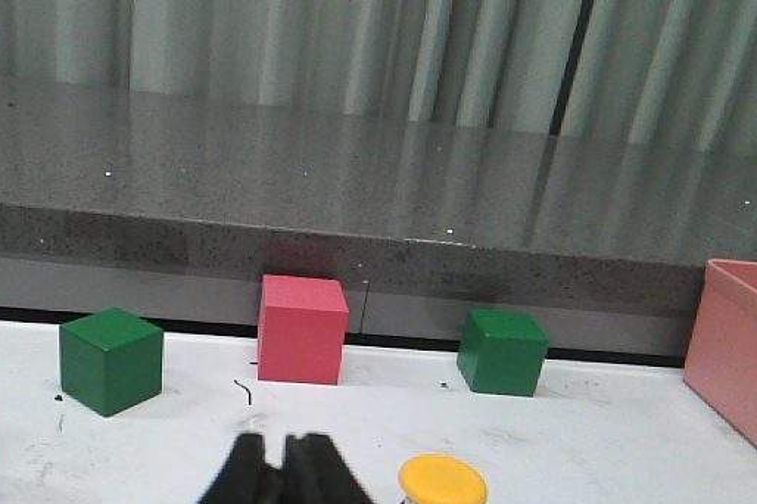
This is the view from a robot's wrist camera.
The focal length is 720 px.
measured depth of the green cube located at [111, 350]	442 millimeters.
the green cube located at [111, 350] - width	63 millimeters.
